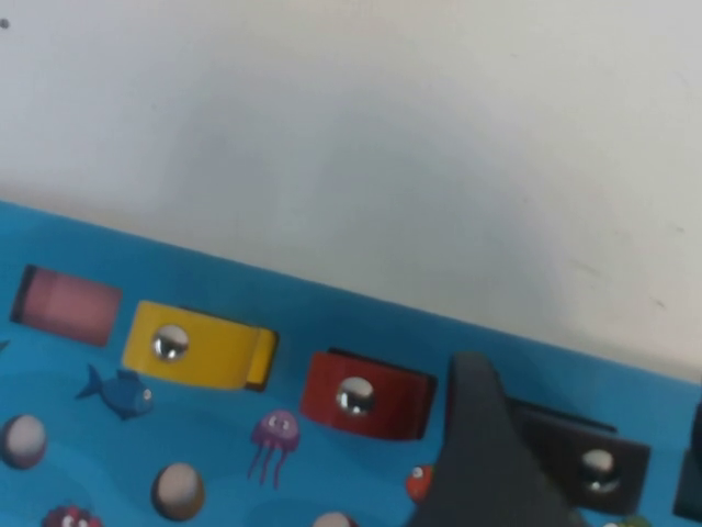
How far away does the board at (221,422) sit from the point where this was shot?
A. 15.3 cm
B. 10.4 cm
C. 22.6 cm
A
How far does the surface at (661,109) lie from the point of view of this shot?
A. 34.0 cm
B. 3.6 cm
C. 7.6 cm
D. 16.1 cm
D
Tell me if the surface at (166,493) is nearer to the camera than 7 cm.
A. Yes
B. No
B
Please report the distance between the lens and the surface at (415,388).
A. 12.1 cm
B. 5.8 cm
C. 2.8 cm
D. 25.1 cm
A
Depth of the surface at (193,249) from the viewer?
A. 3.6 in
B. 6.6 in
B
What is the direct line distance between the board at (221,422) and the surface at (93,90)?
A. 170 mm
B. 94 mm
B
